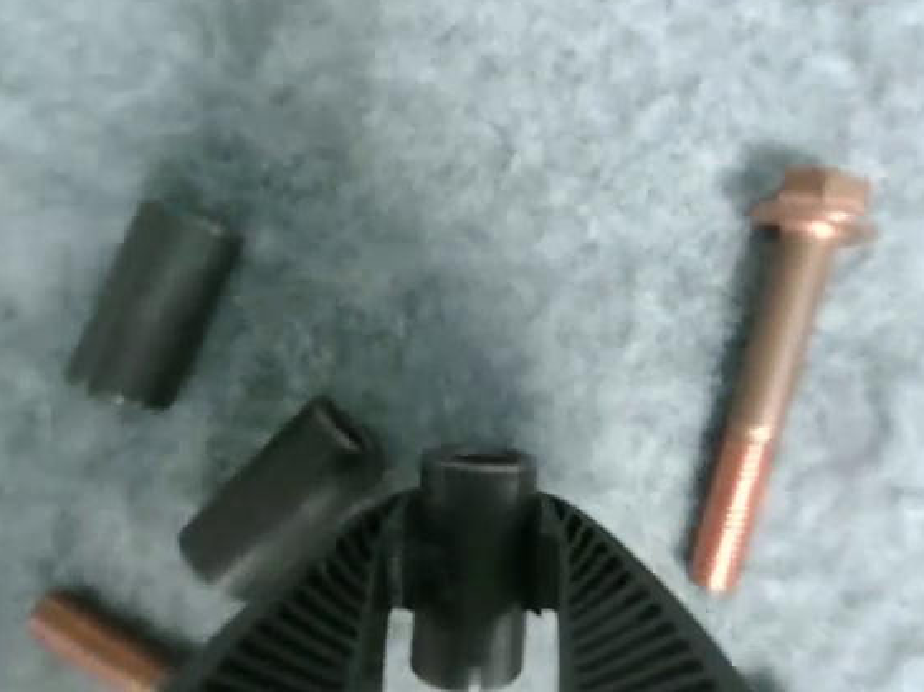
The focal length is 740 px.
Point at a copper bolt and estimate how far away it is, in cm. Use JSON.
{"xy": [784, 377], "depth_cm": 12.5}
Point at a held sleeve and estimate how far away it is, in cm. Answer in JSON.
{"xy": [465, 613], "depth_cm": 11.1}
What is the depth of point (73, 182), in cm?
13.4
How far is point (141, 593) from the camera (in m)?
0.14
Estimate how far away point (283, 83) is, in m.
0.13
